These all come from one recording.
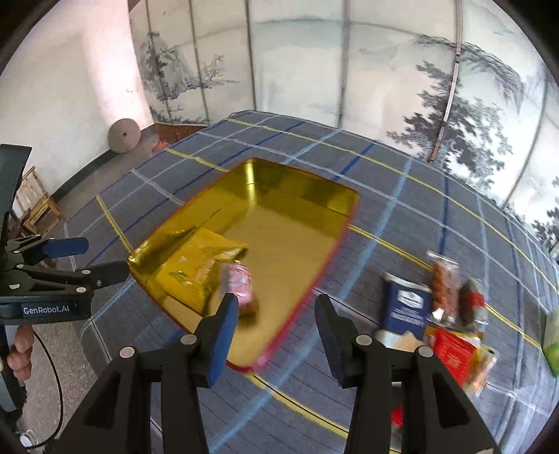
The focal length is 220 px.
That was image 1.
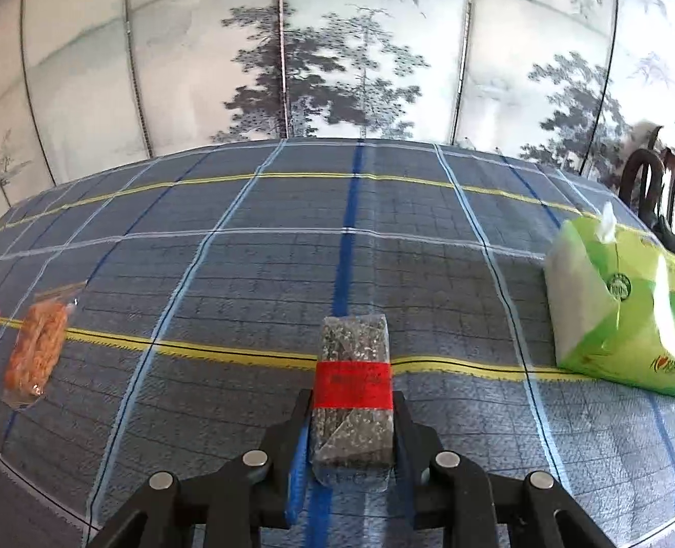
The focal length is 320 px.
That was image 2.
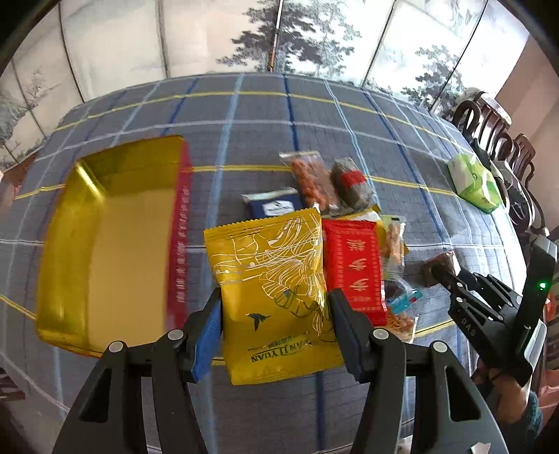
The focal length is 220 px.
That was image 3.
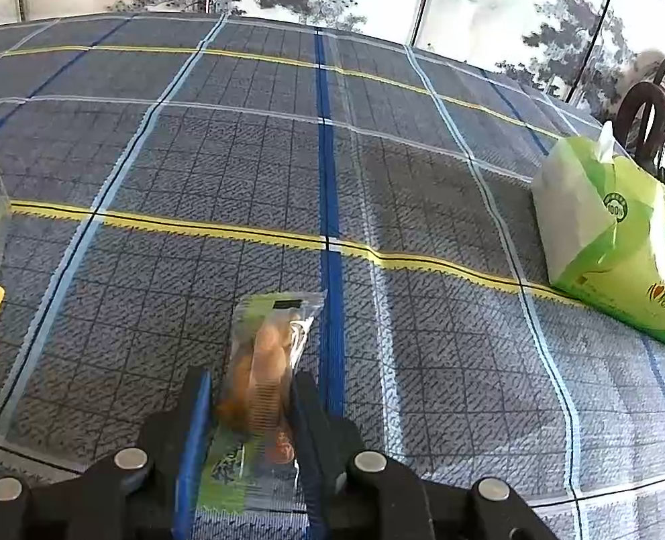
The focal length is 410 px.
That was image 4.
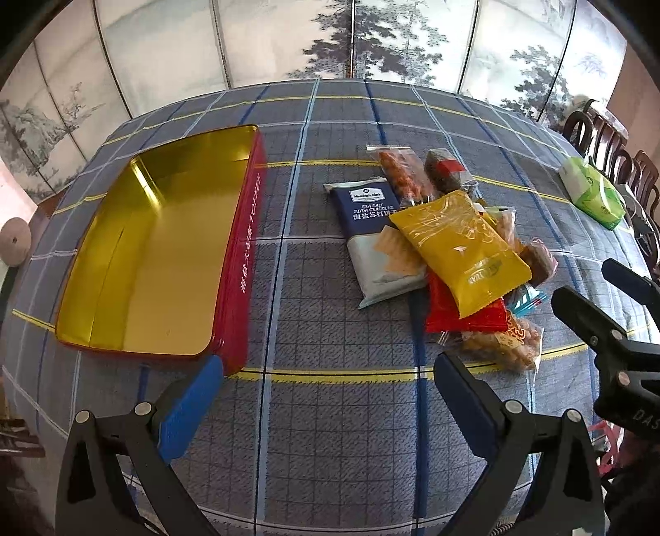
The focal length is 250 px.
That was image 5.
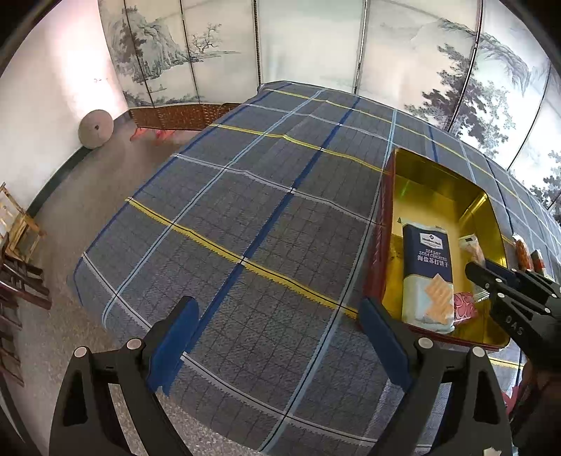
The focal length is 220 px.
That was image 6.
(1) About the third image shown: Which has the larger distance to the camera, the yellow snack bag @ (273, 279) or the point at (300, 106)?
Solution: The more distant is the point at (300, 106).
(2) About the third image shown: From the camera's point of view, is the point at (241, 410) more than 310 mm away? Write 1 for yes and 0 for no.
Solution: 0
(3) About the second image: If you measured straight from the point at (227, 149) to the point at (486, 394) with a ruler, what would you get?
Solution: It's about 424 mm.
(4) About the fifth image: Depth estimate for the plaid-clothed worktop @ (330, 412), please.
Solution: 145 mm.
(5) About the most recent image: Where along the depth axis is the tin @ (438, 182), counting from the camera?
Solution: The depth is 253 mm.
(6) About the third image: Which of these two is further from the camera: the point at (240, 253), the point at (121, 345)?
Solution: The point at (240, 253) lies farther out.
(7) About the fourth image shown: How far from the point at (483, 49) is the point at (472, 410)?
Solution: Roughly 1034 mm in a straight line.
